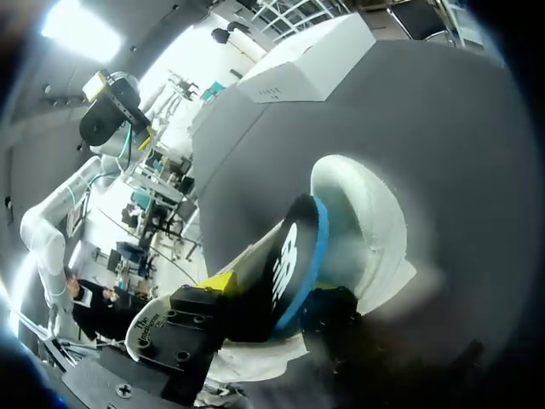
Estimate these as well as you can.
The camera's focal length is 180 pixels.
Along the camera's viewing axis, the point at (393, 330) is 9.5cm out.
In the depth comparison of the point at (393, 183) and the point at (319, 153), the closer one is the point at (393, 183).
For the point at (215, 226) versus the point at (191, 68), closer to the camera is the point at (215, 226).
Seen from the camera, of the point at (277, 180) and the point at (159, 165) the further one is the point at (159, 165).
